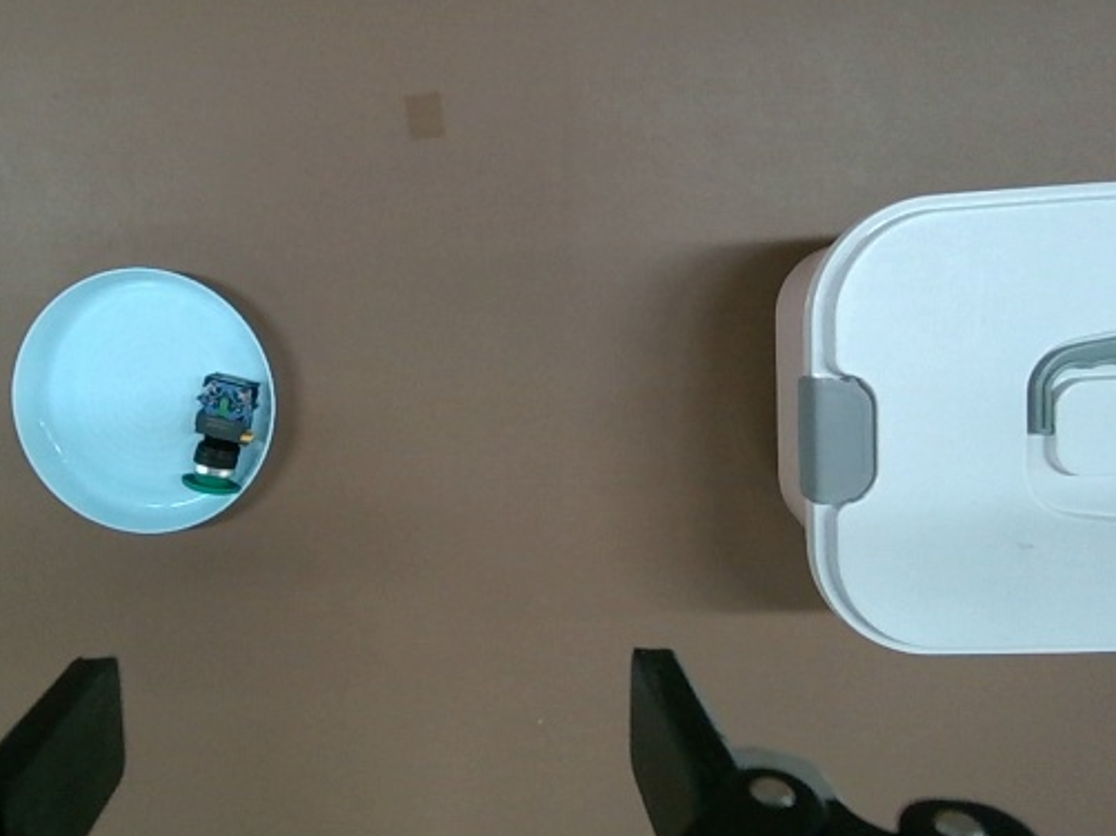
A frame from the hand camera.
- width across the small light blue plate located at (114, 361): 185mm
